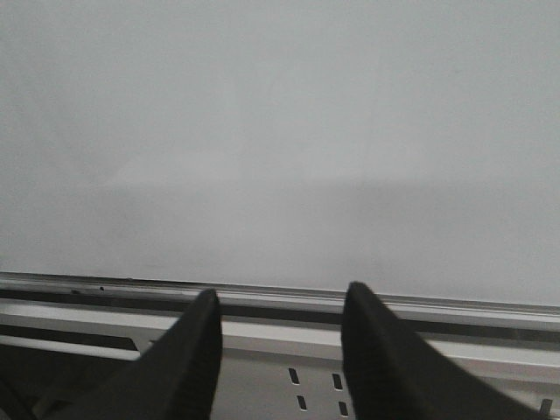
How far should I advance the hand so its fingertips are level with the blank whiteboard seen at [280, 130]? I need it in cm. 14.7
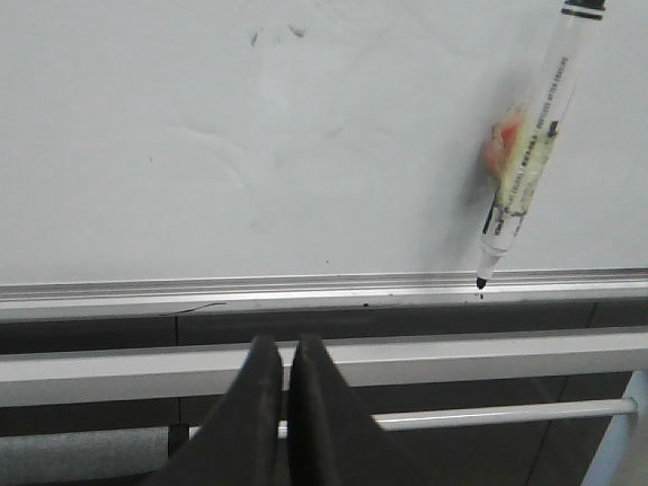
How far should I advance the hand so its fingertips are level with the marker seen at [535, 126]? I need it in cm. 13.8
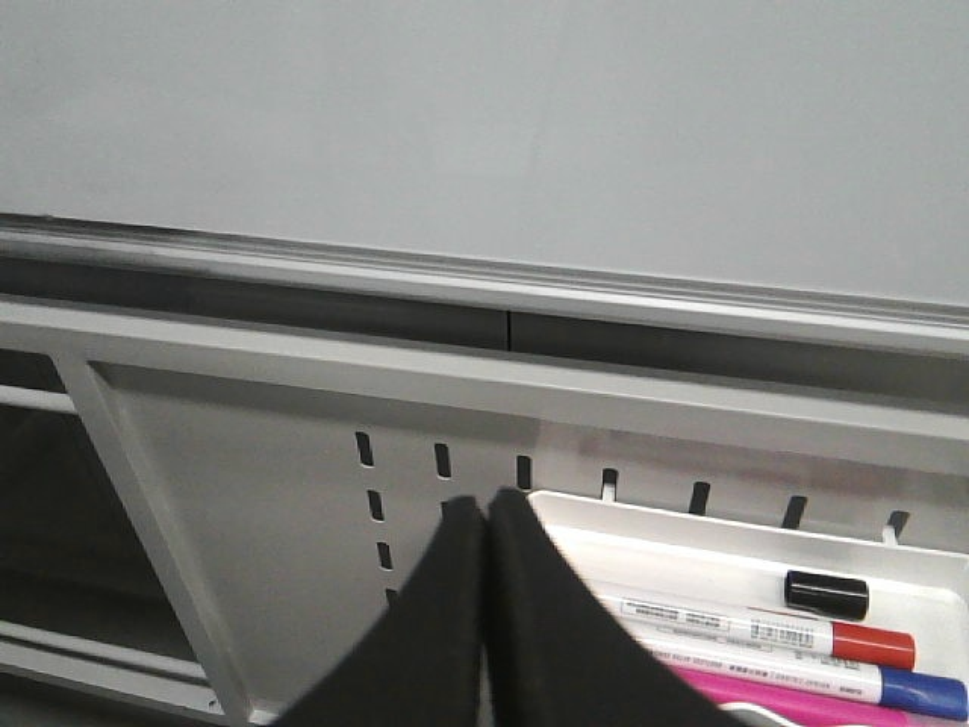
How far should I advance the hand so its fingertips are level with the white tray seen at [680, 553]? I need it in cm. 18.8
